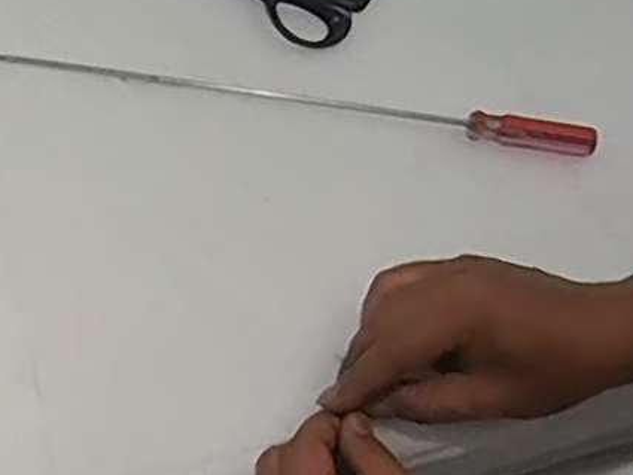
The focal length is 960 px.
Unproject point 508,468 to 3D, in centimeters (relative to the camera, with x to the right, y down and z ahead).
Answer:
(11.4, 14.0, 61.3)

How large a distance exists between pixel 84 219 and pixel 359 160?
16.1cm

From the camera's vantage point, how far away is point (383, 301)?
47.2 cm

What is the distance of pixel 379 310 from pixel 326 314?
5.4cm

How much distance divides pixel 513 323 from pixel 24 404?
235mm

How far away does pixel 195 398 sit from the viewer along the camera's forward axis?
0.481m

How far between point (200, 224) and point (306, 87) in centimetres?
13.0

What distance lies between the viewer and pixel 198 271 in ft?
1.682

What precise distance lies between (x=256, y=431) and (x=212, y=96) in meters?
0.195

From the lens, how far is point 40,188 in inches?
20.15

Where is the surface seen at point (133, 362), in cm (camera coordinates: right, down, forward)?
(-9.3, 6.3, 48.3)

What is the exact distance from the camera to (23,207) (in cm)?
50.5

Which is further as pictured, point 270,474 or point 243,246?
point 243,246

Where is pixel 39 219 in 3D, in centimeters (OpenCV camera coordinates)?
(-14.8, -0.9, 50.1)

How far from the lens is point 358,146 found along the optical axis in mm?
555

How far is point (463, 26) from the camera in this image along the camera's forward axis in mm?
732

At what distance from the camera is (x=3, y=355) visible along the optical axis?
476 millimetres

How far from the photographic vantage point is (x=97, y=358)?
478 mm

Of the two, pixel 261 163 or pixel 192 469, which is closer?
pixel 192 469

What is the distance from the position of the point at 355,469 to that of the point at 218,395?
7.9 centimetres

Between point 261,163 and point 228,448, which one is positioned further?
point 261,163
